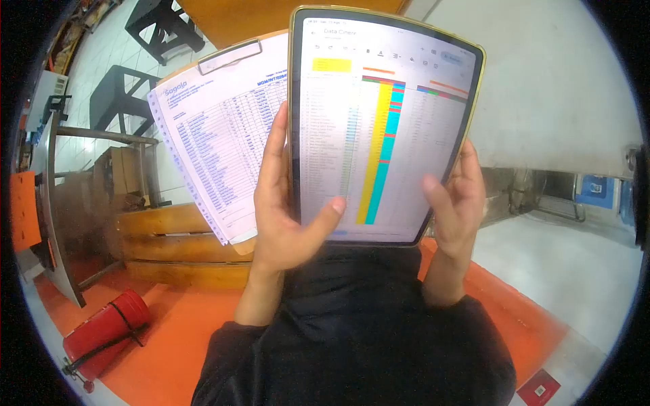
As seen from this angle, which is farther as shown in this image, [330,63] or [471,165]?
[471,165]

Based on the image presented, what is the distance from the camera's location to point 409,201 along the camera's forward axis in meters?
0.219

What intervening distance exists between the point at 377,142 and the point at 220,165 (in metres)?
0.233

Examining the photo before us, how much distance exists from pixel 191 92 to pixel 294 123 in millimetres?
190

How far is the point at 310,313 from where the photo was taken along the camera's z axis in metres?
0.293

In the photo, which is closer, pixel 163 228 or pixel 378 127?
pixel 378 127

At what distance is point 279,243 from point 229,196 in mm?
171

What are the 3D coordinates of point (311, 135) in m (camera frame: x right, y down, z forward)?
(-0.016, -0.053, 0.174)

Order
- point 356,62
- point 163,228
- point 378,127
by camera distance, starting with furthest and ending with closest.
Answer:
point 163,228 > point 378,127 > point 356,62

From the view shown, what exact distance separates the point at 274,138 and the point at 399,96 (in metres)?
0.110

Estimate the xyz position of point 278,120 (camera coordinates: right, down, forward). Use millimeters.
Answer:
(-44, -65, 164)

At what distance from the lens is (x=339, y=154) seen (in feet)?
0.609

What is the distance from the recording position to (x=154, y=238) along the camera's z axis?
0.569m

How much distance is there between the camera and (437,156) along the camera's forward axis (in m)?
0.183

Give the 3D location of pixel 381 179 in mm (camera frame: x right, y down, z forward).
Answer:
(50, -18, 201)

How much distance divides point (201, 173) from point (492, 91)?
0.756m

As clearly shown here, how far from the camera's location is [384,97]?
0.497 feet

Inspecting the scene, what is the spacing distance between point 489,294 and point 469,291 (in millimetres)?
71

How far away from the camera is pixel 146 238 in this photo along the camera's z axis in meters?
0.557

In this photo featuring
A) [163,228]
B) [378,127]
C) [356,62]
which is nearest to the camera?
[356,62]

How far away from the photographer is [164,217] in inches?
21.56

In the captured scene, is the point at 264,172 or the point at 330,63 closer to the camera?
the point at 330,63

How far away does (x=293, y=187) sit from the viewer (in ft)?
0.681
